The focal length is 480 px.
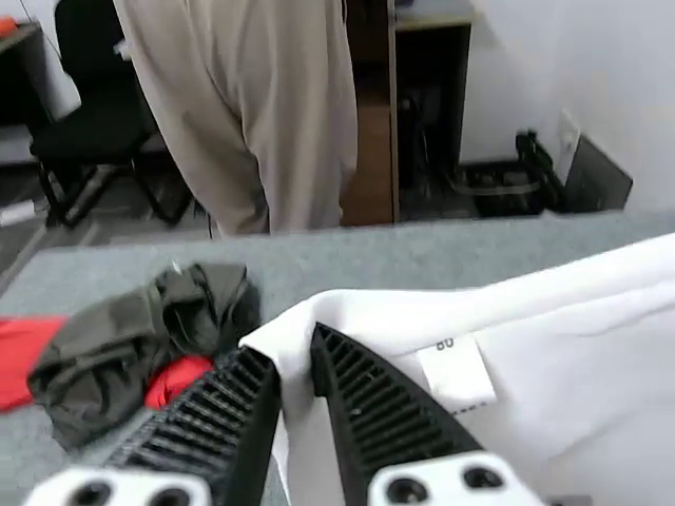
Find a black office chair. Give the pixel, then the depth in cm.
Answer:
(91, 105), 159.6 cm

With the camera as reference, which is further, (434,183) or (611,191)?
(434,183)

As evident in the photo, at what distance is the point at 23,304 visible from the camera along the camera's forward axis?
0.609 meters

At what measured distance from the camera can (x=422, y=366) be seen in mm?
148

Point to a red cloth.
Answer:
[174,380]

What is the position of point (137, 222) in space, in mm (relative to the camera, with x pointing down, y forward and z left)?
(-84, 1661, 646)

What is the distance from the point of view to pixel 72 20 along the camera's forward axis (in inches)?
58.78

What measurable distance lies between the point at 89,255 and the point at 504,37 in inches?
41.17

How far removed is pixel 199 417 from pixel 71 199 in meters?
1.892

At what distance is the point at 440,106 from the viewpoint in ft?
4.578

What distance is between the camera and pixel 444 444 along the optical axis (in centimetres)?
8.3

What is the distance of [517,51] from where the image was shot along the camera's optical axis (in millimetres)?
1175

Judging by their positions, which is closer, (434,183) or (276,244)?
(276,244)

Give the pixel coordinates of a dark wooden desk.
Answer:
[422, 64]

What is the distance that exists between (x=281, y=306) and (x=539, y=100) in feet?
3.386

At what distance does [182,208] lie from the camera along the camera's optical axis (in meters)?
1.674

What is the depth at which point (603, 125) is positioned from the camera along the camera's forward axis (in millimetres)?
954

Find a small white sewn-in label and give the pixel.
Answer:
(455,369)

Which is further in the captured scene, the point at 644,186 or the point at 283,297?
the point at 644,186

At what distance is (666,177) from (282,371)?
90.0 cm

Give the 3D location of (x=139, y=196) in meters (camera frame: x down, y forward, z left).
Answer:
(-0.188, 1.783, 0.685)
